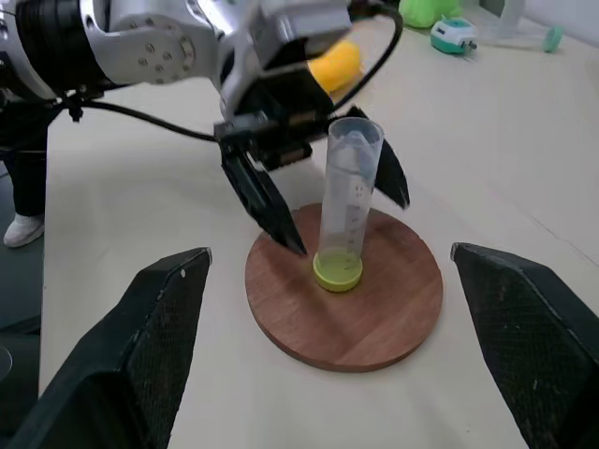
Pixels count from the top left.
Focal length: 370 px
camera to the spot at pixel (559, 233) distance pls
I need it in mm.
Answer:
313
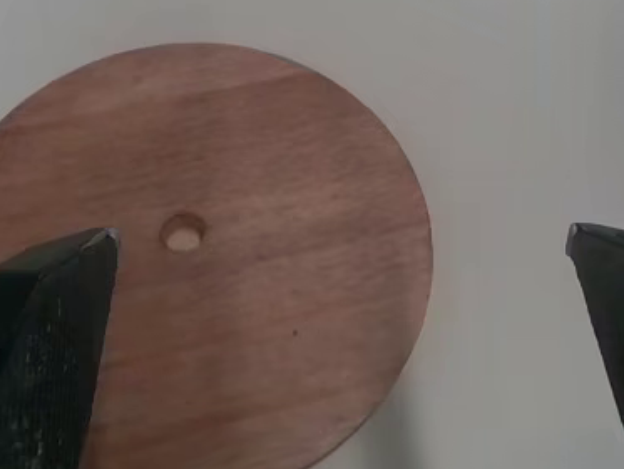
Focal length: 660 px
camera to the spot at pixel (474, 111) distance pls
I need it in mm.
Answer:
222
